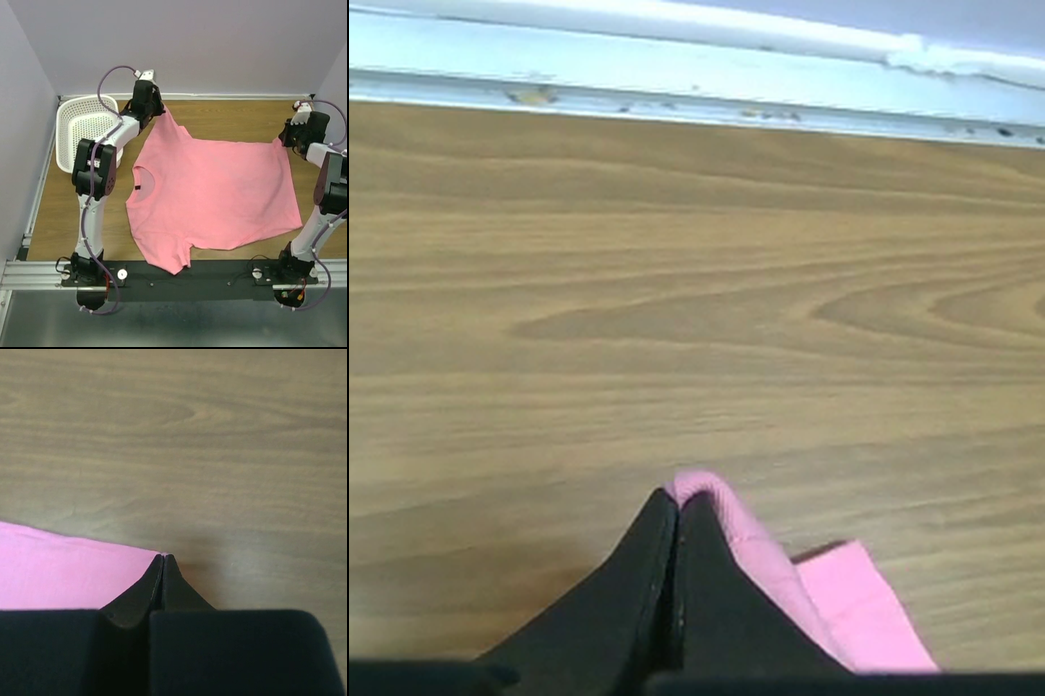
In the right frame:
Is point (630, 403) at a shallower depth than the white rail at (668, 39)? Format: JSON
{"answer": true}
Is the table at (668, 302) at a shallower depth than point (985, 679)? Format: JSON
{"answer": false}
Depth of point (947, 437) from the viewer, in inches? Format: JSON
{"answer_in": 11.7}
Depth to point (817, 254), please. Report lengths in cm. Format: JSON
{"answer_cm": 30.0}
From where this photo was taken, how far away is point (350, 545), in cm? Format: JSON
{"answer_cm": 23.1}
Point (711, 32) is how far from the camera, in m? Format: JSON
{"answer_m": 0.316}
